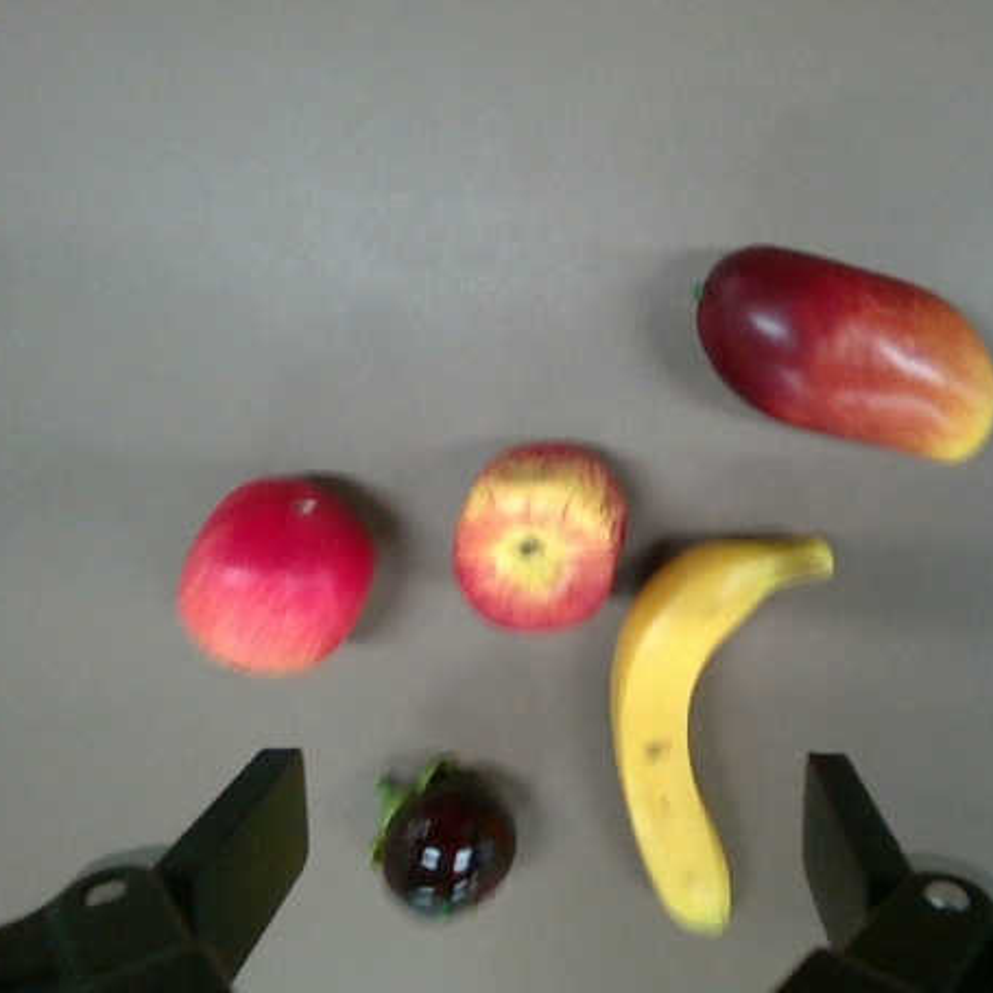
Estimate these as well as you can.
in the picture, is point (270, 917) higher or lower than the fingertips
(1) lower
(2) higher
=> 1
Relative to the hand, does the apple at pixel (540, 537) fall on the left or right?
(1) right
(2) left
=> 2
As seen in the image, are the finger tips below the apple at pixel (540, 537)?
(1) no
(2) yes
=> 2
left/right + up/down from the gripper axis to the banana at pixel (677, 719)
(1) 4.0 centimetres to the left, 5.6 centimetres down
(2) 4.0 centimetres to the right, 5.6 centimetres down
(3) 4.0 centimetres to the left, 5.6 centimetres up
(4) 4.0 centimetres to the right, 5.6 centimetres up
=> 2
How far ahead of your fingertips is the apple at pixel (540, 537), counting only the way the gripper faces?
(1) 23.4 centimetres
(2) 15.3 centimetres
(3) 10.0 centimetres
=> 2
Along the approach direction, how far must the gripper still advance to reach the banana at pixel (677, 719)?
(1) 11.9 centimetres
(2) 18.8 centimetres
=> 2
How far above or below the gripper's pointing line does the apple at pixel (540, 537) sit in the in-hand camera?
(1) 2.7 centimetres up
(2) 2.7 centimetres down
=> 1
